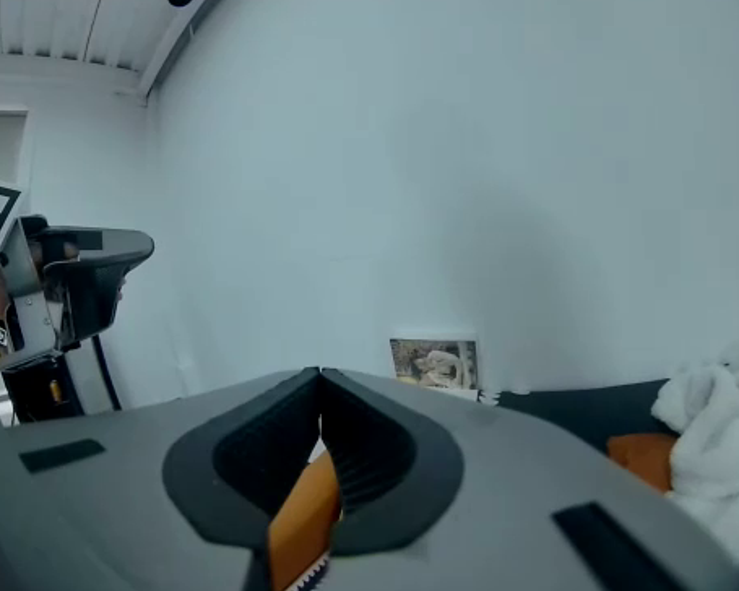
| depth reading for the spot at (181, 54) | 0.93 meters |
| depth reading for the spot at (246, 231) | 0.89 meters |
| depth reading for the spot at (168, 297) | 1.50 meters |
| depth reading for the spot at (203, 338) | 1.28 meters |
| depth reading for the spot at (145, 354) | 1.38 meters |
